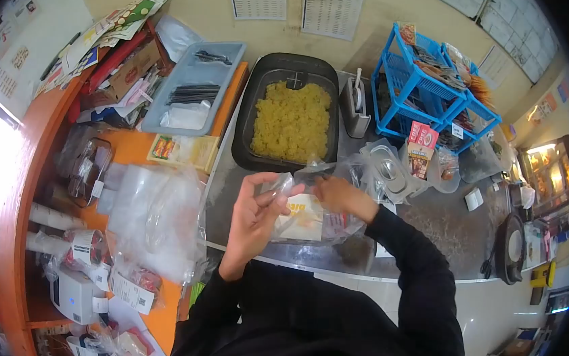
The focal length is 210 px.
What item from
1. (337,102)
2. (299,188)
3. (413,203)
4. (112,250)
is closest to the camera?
(299,188)

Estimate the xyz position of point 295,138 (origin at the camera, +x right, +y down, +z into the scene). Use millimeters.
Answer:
(33, -118, 621)

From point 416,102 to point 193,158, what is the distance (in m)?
0.776

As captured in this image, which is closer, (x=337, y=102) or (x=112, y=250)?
(x=112, y=250)

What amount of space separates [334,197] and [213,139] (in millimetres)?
403

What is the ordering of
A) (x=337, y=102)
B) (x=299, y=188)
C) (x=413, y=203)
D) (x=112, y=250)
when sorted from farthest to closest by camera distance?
(x=337, y=102)
(x=413, y=203)
(x=112, y=250)
(x=299, y=188)

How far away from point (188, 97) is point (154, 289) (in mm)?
661

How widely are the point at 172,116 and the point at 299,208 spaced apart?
0.567m

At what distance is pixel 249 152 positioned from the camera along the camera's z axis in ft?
1.941

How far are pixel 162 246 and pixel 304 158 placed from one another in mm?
501

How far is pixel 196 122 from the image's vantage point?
64.1 centimetres

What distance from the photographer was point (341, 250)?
1.837 ft

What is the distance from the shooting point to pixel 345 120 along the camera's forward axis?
0.698m

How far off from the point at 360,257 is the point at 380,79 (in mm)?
692

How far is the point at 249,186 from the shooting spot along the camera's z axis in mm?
295

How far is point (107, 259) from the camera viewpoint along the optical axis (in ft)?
1.544

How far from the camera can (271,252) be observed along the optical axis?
0.569 meters

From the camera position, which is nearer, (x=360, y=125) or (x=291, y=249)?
(x=291, y=249)

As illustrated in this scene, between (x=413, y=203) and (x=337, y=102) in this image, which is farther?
(x=337, y=102)

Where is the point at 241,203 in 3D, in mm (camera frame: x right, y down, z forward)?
(-58, 34, 277)

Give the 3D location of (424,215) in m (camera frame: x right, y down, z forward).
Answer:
(0.490, 0.125, 0.603)

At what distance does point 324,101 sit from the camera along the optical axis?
69.3cm

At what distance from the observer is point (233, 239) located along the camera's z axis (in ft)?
0.896
